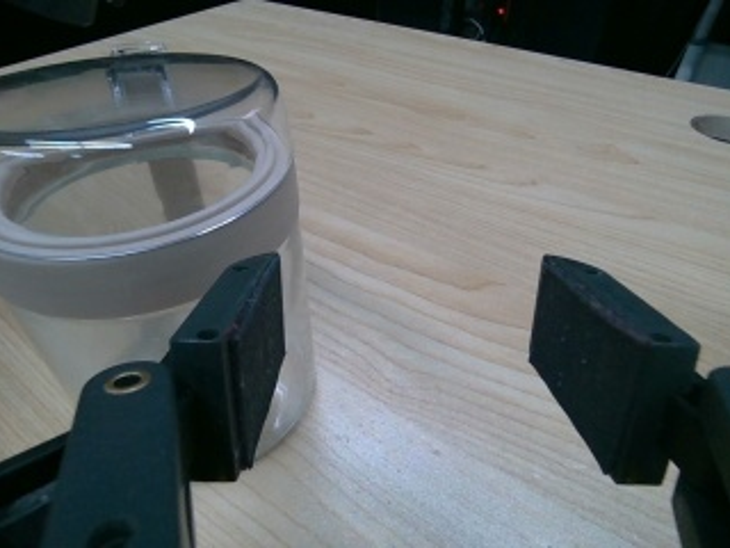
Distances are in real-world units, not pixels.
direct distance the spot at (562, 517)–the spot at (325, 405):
3.3 in
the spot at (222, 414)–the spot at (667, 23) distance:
69.3 in
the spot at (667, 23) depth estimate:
55.2 in
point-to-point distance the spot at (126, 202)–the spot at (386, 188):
7.8 in
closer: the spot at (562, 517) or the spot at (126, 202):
the spot at (126, 202)
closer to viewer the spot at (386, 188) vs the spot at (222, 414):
the spot at (222, 414)
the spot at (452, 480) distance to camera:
6.1 in
